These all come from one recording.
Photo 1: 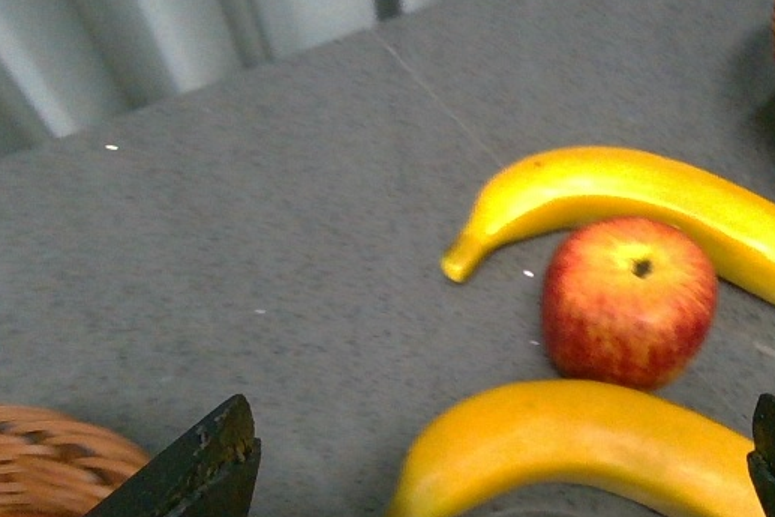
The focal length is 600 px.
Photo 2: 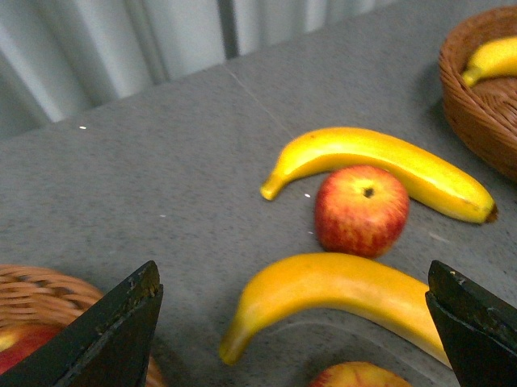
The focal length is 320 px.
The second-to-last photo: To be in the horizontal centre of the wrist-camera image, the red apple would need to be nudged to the left.
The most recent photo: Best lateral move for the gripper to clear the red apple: left.
